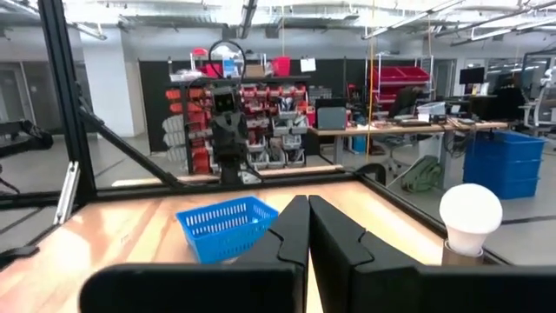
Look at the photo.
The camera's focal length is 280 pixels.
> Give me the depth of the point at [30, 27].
12.4ft
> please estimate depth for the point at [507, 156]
8.2ft
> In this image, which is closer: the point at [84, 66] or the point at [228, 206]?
the point at [228, 206]
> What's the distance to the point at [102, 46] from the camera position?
13.5ft
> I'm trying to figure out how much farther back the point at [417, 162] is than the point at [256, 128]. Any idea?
1.7ft
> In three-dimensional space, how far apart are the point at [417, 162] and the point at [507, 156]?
2.4ft
